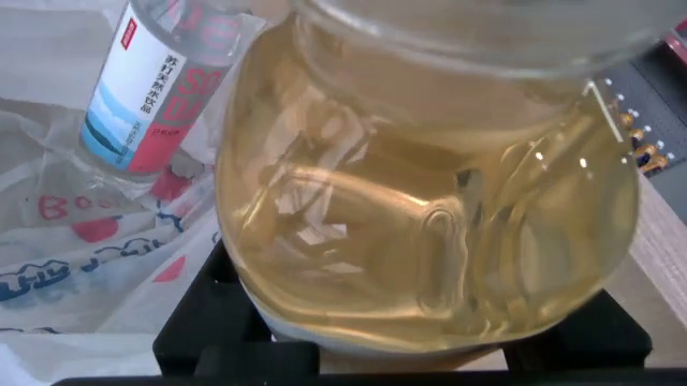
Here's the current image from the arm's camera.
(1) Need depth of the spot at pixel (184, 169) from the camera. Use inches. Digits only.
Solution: 11.1
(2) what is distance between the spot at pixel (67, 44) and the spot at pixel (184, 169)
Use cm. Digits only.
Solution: 11.1
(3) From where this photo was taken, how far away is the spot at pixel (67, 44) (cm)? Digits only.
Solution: 23.4
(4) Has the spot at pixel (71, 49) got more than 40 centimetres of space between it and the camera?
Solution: No.
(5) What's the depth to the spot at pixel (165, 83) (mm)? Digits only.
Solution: 178
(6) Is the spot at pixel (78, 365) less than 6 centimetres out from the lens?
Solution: No.
